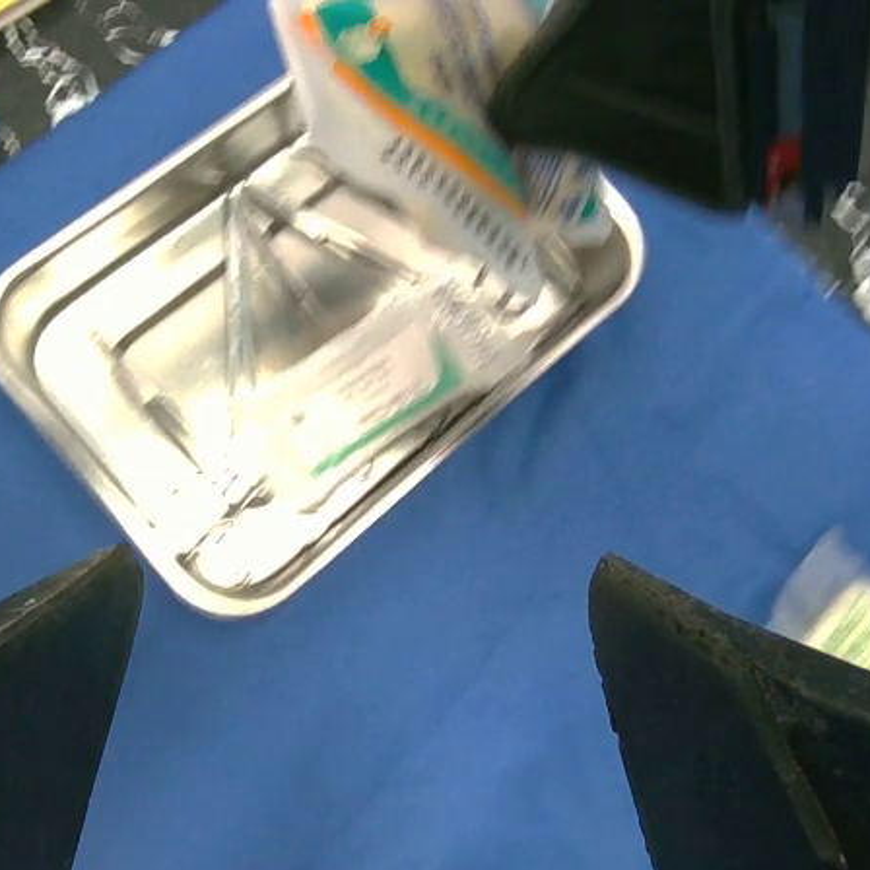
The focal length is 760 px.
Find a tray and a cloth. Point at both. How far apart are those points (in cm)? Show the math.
Tray: at (107, 325), depth ≈ 32.4 cm
Cloth: at (379, 756), depth ≈ 31.7 cm
Offset across the image ≈ 21.5 cm
Depth offset = 32.4 - 31.7 = 0.7 cm
Straight-line distance = sqrt(offset across the image^2 + depth offset^2) = sqrt(21.5^2 + 0.7^2) = 21.5 cm
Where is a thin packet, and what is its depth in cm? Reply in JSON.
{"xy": [837, 606], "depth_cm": 34.7}
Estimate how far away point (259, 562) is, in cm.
31.8
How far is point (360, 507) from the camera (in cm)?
32.6
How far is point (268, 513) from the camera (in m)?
0.320
